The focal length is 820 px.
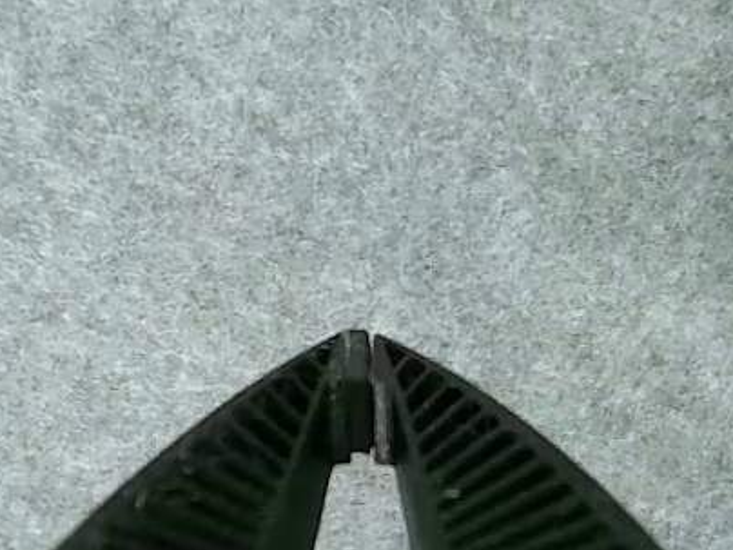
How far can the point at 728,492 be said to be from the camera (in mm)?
252

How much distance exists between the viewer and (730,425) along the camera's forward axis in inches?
9.64

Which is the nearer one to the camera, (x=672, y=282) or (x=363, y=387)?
(x=363, y=387)

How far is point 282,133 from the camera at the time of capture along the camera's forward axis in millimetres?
231

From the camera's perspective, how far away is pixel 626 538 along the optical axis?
0.274 ft

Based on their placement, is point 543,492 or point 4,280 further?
point 4,280

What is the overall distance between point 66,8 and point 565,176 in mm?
145

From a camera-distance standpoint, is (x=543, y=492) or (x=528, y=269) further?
(x=528, y=269)

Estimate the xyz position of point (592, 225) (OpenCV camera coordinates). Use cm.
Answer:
(6.4, -1.4, 23.0)

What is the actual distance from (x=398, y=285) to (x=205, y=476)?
0.148 metres

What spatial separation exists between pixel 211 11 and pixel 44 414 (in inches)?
5.41

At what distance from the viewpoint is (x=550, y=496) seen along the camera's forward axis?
0.092 metres

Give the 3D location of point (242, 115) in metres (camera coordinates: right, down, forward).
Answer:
(-0.035, -0.045, 0.231)

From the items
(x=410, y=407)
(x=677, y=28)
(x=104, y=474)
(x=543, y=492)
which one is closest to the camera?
(x=543, y=492)

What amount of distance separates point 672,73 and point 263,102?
0.111 meters

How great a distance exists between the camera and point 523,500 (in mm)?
92

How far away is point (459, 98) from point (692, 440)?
0.406 feet

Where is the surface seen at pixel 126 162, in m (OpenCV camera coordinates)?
(-0.069, -0.032, 0.239)

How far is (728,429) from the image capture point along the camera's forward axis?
0.245 m

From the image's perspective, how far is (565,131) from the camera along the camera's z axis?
0.222m

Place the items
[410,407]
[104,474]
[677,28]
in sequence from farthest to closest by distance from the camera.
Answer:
[104,474], [677,28], [410,407]

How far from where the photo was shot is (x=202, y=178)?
23.8 cm

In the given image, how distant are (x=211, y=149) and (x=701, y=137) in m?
0.136
